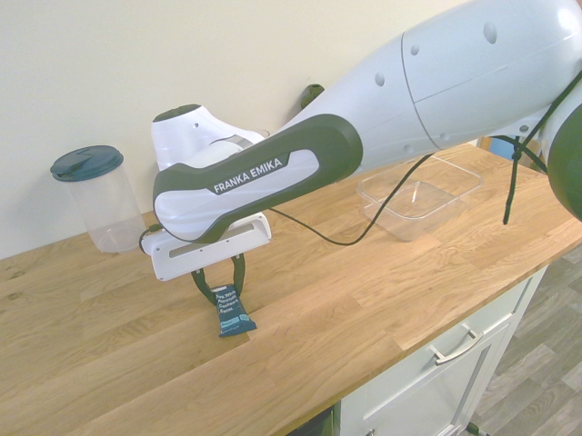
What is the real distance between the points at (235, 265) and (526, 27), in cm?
50.8
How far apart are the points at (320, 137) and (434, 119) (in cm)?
9.8
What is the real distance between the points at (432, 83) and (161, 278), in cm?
47.1
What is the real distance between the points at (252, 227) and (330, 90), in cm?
32.4
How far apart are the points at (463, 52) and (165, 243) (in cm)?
45.1
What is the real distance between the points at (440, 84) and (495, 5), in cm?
6.1
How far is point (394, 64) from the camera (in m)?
0.288
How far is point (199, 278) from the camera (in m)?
0.606
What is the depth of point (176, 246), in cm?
55.3
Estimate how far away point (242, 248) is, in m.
0.607
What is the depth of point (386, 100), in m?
0.291
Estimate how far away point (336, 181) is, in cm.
32.4
